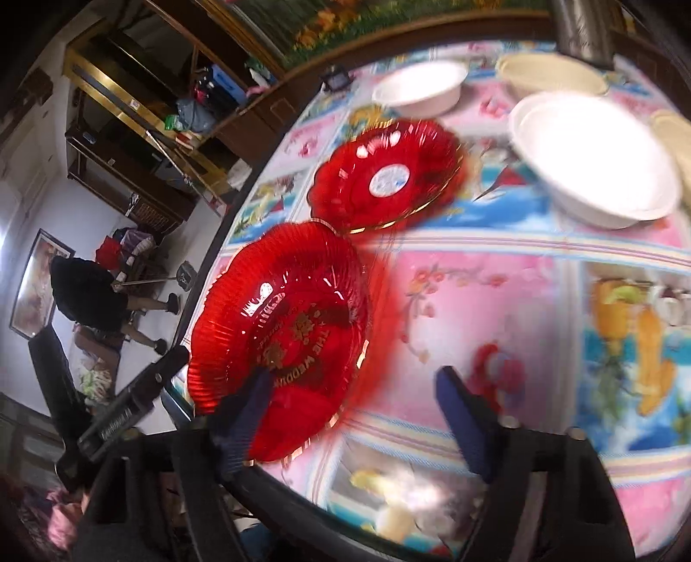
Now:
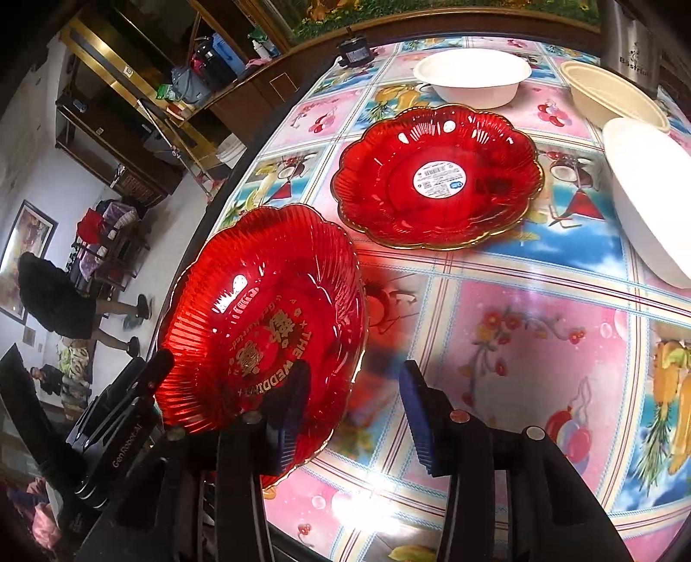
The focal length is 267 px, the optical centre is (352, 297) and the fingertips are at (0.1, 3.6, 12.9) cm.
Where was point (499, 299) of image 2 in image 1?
[427, 260]
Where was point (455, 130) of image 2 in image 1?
[400, 140]
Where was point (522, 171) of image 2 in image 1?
[448, 161]
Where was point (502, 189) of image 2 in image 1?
[435, 178]
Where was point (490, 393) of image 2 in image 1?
[422, 331]
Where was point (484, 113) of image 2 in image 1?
[422, 122]
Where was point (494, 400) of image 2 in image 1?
[426, 337]
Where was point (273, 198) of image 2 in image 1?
[270, 212]
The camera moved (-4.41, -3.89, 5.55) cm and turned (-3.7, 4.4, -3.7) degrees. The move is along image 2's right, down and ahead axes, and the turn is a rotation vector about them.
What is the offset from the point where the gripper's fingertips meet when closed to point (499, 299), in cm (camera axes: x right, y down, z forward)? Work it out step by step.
In image 1: (427, 260)
Lens distortion: too large to triangulate
Depth: about 14.5 cm
Right of the camera: about 8.9 cm
Down from the camera: about 0.1 cm
Offset = (right, down, depth) - fingertips = (8.9, 0.1, 14.5) - (0.1, 3.6, 12.9) = (8.8, -3.5, 1.6) cm
Between the fingers? no
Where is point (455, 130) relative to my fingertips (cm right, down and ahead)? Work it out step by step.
In image 1: (400, 140)
Lens distortion: too large to triangulate
Depth: about 18.5 cm
Right of the camera: about 8.9 cm
Down from the camera: about -14.5 cm
Offset = (right, down, depth) - fingertips = (8.9, -14.5, 18.5) - (0.1, 3.6, 12.9) = (8.8, -18.1, 5.6) cm
Between the fingers? no
